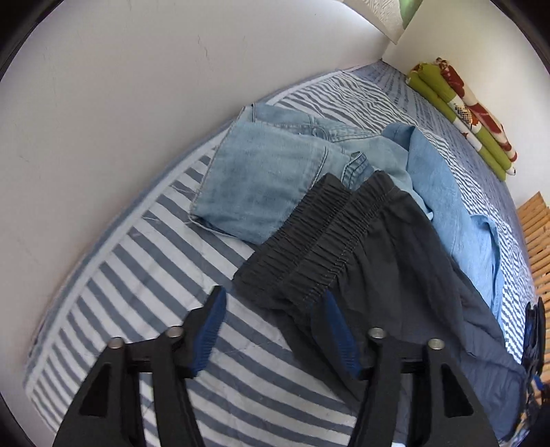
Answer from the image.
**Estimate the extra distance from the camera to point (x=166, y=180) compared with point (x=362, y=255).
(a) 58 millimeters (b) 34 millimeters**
a

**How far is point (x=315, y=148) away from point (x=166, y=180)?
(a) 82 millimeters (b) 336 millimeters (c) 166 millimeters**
c

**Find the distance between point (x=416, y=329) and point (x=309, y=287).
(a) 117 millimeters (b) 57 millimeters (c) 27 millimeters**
a

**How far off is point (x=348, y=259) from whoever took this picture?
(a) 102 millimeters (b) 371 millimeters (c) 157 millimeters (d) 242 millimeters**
c

